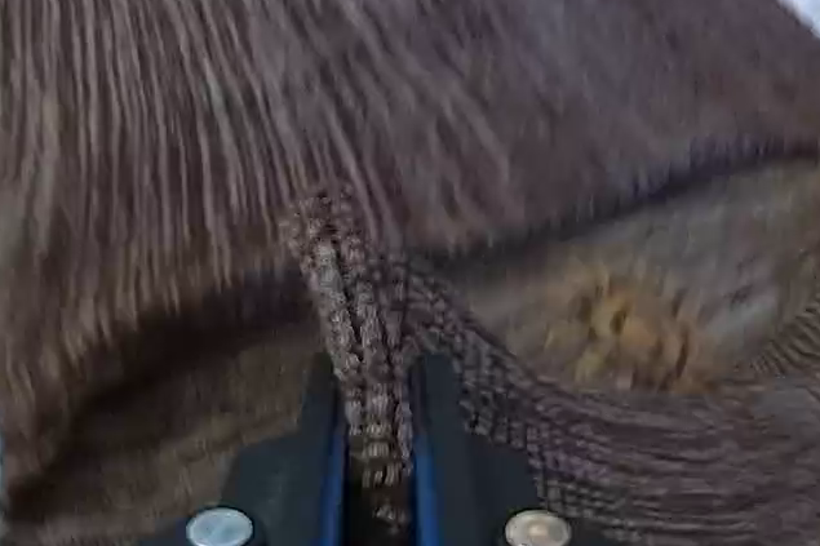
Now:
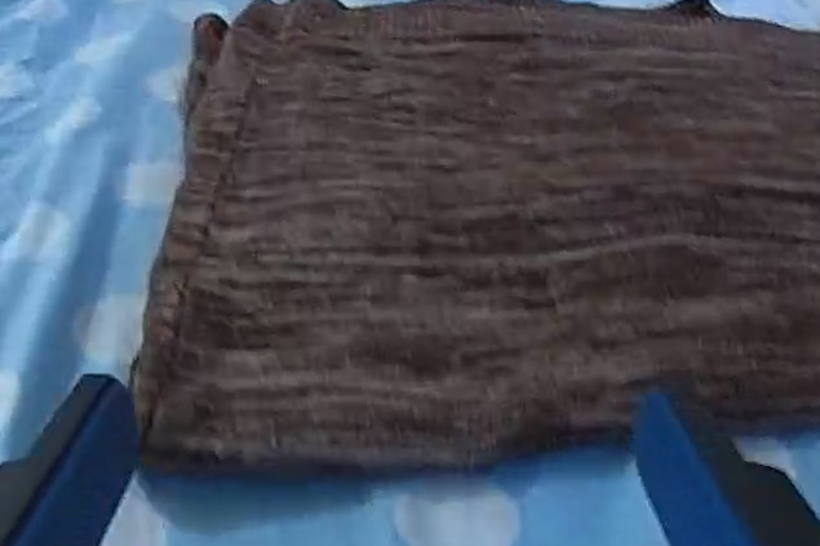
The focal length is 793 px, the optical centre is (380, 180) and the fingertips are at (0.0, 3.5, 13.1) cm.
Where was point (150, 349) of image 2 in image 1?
[12, 471]
